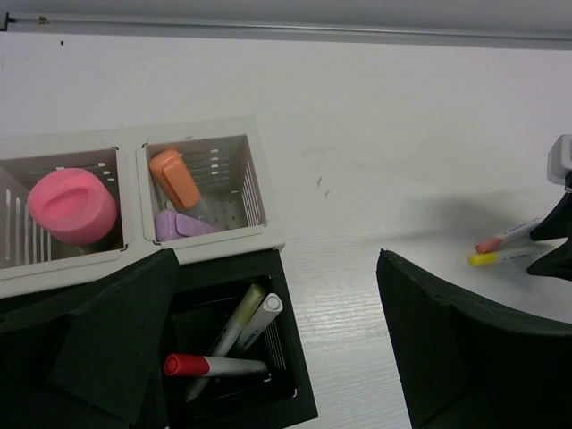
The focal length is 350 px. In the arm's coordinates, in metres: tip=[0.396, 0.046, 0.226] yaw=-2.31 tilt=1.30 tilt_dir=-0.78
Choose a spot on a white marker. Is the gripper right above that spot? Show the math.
White marker: pixel (271, 307)
Where the gripper would land: (256, 301)
Offset right in the image: about 0.007 m
Offset up in the image: about -0.009 m
Image right, in the arm's axes = (cos(yaw), sin(yaw)) = (cos(-2.31), sin(-2.31)) = (-0.674, -0.739)
Image up, in the arm's axes = (-sin(yaw), cos(yaw)) = (0.739, -0.674)
Move = offset right * image right + offset up * image up = 0.007 * (-0.674, -0.739) + (-0.009) * (0.739, -0.674) = (-0.011, 0.001) m
Target = tip + move = (0.396, 0.046) + (-0.011, 0.001) = (0.385, 0.047) m
Length of the move = sqrt((-0.011)^2 + 0.001^2) = 0.011 m
Lined up (within 0.02 m)? 0.011 < 0.02, so yes
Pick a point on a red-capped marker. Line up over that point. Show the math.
Red-capped marker: pixel (180, 365)
Where the gripper would land: (256, 301)
Offset right in the image: about -0.044 m
Offset up in the image: about -0.040 m
Image right, in the arm's axes = (cos(yaw), sin(yaw)) = (cos(-2.31), sin(-2.31)) = (-0.674, -0.739)
Image up, in the arm's axes = (-sin(yaw), cos(yaw)) = (0.739, -0.674)
Move = offset right * image right + offset up * image up = -0.044 * (-0.674, -0.739) + (-0.040) * (0.739, -0.674) = (0.000, 0.059) m
Target = tip + move = (0.396, 0.046) + (0.000, 0.059) = (0.396, 0.105) m
Length of the move = sqrt(0.000^2 + 0.059^2) = 0.059 m
Lined up before moving (within 0.02 m)? 0.059 >= 0.02, so no
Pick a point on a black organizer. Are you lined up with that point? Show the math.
Black organizer: pixel (207, 290)
Where the gripper would land: (256, 301)
Offset right in the image: about -0.033 m
Offset up in the image: about 0.006 m
Image right, in the arm's axes = (cos(yaw), sin(yaw)) = (cos(-2.31), sin(-2.31)) = (-0.674, -0.739)
Image up, in the arm's axes = (-sin(yaw), cos(yaw)) = (0.739, -0.674)
Move = offset right * image right + offset up * image up = -0.033 * (-0.674, -0.739) + 0.006 * (0.739, -0.674) = (0.027, 0.020) m
Target = tip + move = (0.396, 0.046) + (0.027, 0.020) = (0.423, 0.066) m
Length of the move = sqrt(0.027^2 + 0.020^2) = 0.034 m
Lined up (within 0.02 m)? 0.034 >= 0.02, so no
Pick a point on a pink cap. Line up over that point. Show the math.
Pink cap: pixel (70, 203)
Where the gripper would land: (256, 301)
Offset right in the image: about -0.114 m
Offset up in the image: about 0.046 m
Image right, in the arm's axes = (cos(yaw), sin(yaw)) = (cos(-2.31), sin(-2.31)) = (-0.674, -0.739)
Image up, in the arm's axes = (-sin(yaw), cos(yaw)) = (0.739, -0.674)
Move = offset right * image right + offset up * image up = -0.114 * (-0.674, -0.739) + 0.046 * (0.739, -0.674) = (0.111, 0.053) m
Target = tip + move = (0.396, 0.046) + (0.111, 0.053) = (0.507, 0.099) m
Length of the move = sqrt(0.111^2 + 0.053^2) = 0.123 m
Lined up before moving (within 0.02 m)? 0.123 >= 0.02, so no
